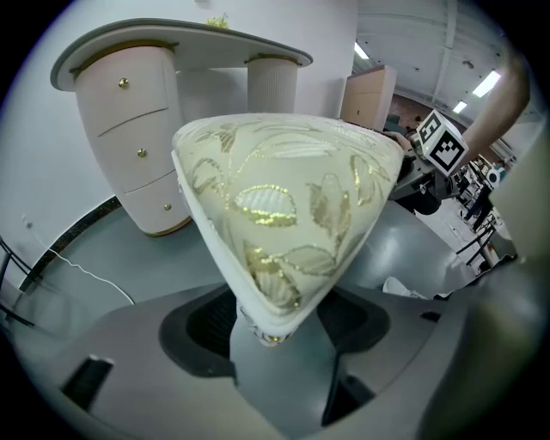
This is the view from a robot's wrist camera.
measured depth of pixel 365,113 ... 82.7 cm
